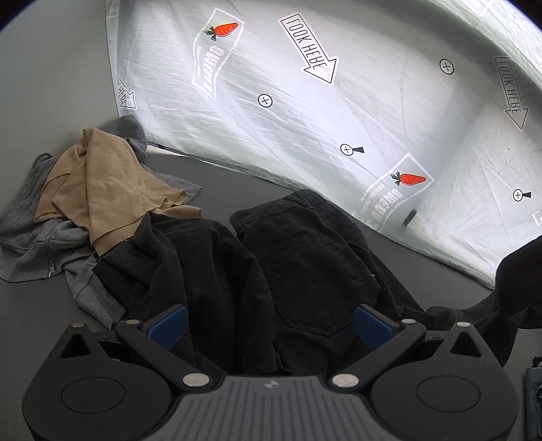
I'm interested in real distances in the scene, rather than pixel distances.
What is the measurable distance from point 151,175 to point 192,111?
174 mm

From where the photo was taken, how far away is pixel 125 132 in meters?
0.48

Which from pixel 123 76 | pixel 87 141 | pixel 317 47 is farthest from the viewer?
pixel 123 76

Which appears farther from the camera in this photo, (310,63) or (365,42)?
(310,63)

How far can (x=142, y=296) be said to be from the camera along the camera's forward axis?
279mm

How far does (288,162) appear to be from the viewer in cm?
52.6

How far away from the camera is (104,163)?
38.5cm

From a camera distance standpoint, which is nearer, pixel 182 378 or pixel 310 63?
pixel 182 378

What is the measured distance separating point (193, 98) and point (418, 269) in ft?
2.08

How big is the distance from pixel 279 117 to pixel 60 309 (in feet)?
1.70

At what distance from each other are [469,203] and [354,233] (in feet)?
0.93

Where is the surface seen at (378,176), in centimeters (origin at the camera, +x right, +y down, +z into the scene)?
(22.1, -14.5, 47.0)

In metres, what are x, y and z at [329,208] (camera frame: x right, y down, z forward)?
(0.112, -0.073, 0.468)

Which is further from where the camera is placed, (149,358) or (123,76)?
(123,76)

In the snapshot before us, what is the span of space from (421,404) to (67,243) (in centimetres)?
44.7

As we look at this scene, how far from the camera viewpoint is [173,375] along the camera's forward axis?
6.1 cm

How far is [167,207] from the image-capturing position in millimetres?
426

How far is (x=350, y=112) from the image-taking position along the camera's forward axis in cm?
39.7

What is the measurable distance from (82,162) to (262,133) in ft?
1.22

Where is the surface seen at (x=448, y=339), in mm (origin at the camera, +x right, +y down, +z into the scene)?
(64, 33, 70)

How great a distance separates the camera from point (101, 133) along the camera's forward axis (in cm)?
39.2

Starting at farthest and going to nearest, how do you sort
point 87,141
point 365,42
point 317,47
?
point 87,141, point 317,47, point 365,42

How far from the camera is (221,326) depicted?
278 millimetres
